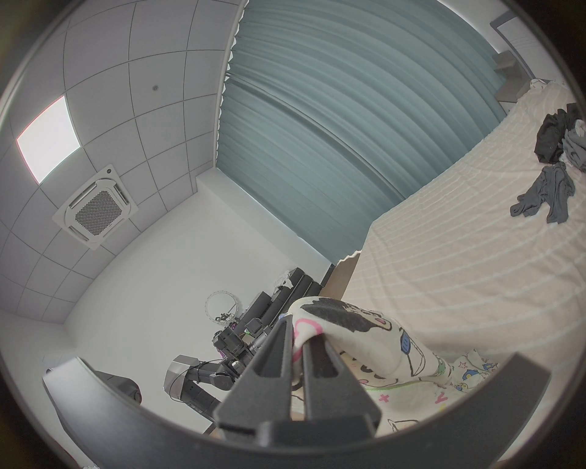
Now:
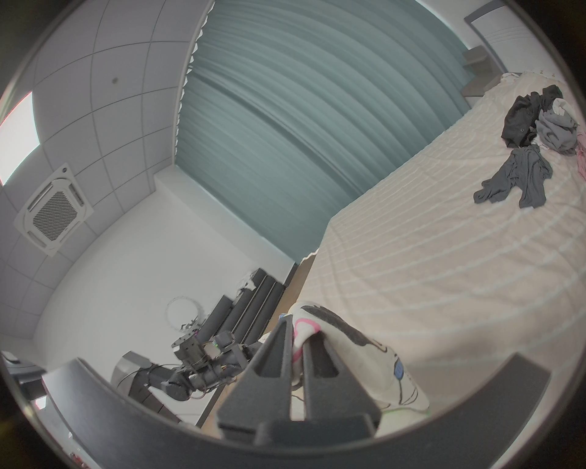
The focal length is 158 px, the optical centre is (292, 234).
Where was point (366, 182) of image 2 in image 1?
[408, 187]
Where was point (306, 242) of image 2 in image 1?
[345, 245]
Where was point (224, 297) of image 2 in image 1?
[263, 293]
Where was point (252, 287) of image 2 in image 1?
[289, 285]
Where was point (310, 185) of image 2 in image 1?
[351, 188]
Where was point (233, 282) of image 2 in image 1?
[272, 280]
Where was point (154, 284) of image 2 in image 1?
[195, 279]
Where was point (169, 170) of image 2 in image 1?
[210, 173]
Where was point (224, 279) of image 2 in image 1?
[262, 277]
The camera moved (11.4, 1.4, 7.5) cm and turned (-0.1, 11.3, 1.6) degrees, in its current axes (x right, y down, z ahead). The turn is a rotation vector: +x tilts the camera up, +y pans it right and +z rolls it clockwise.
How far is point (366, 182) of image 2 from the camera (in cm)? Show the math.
Match in image 1: (408, 187)
Lens distortion: too large to triangulate
Depth ~ 139.7 cm
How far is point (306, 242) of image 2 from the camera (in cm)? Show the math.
Match in image 1: (345, 245)
Lens distortion: small
Without the rotation = (345, 245) rotated by (0.1, -11.3, -1.6) degrees = (312, 243)
Disparity in x = 312 - 306 = 6 px, too small to triangulate
Depth ~ 233.1 cm
